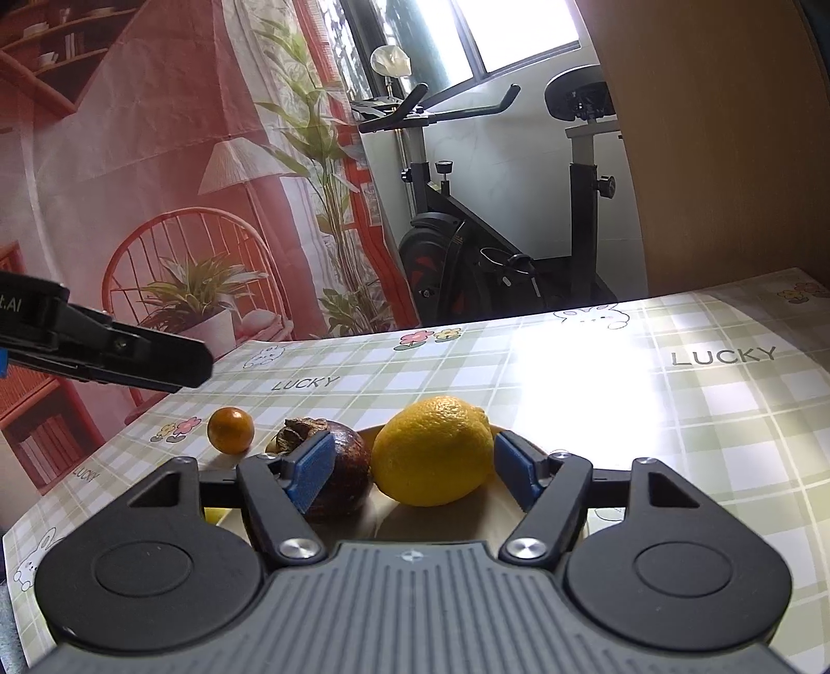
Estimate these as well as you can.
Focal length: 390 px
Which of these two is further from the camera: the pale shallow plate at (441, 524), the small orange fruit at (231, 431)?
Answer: The small orange fruit.
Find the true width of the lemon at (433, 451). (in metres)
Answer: 0.064 m.
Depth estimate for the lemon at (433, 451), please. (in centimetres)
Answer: 17.4 cm.
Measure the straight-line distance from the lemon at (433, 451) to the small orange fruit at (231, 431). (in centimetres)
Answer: 21.0 cm.
